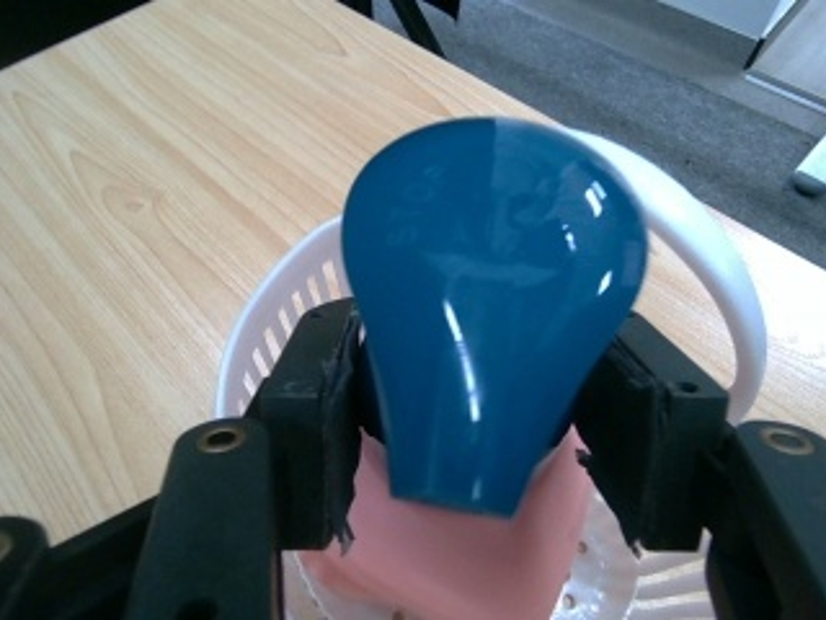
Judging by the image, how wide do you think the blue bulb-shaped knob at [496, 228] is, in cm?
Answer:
3.7 cm
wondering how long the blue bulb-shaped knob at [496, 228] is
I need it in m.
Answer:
0.055 m
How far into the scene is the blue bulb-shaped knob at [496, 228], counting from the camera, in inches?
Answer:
3.0 in
